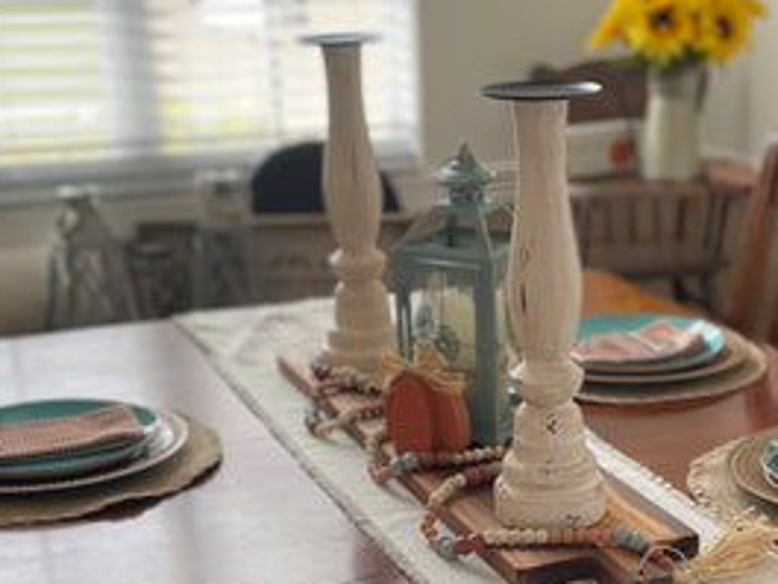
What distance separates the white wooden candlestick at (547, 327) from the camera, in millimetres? The depth is 2090 millimetres.
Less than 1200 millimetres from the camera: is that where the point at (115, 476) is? no
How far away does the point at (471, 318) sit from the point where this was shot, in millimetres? About 2366 millimetres.
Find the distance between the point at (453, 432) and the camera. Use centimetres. I'd estimate 239.1 centimetres.
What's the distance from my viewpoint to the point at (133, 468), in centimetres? That's 244.4 centimetres.
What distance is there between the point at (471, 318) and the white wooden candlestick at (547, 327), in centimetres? It's about 29.0 centimetres.
